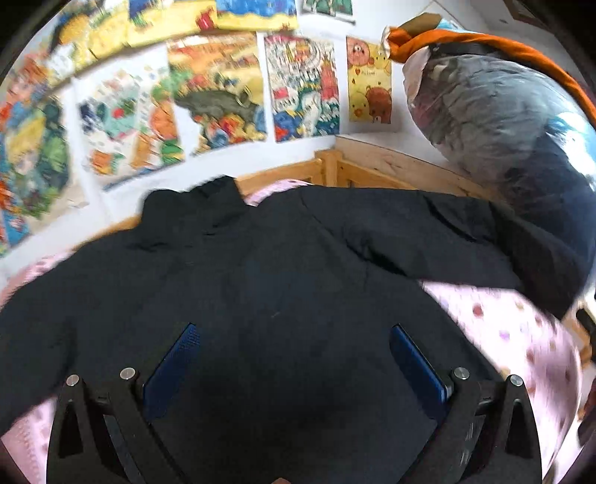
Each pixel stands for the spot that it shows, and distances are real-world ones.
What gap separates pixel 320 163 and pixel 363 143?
0.16 meters

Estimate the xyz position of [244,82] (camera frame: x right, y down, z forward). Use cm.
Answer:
(-14.1, -49.2, 49.0)

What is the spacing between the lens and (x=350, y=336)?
23.8cm

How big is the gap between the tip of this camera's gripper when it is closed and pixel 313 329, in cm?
11.8

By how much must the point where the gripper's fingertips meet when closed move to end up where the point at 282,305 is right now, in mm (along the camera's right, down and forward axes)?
(-14, 19, 130)

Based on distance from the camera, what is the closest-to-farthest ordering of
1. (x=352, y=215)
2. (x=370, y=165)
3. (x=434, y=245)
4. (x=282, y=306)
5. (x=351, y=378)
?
(x=351, y=378), (x=282, y=306), (x=434, y=245), (x=352, y=215), (x=370, y=165)

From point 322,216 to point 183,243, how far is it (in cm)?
25.5

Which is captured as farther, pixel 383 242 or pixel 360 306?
pixel 383 242

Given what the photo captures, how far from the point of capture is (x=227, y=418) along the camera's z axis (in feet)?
0.56

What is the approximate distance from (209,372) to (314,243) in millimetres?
228

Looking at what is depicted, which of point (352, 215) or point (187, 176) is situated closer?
point (352, 215)

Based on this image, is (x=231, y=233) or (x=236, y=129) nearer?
(x=231, y=233)

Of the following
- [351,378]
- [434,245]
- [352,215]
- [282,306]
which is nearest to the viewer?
[351,378]

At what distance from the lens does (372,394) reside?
18.4 cm

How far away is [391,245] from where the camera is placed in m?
0.31

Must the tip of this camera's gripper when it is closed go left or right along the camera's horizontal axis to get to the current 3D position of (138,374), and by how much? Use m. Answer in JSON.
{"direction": "left", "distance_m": 0.056}

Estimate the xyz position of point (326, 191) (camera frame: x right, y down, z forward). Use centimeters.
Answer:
(6.2, -13.0, 42.4)

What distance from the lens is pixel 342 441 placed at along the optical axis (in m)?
0.15

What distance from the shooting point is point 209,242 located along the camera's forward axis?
397 millimetres

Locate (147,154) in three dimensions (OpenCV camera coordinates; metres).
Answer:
(-0.391, -0.278, 0.472)

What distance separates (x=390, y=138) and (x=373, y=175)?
251 mm

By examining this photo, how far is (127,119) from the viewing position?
38.7cm

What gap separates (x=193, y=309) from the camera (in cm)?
26.4

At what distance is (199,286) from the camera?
294 mm

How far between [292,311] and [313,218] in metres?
0.17

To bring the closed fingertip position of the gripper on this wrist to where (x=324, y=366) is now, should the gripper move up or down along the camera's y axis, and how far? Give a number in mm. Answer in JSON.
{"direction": "down", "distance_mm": 73}

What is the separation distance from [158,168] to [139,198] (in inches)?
3.95
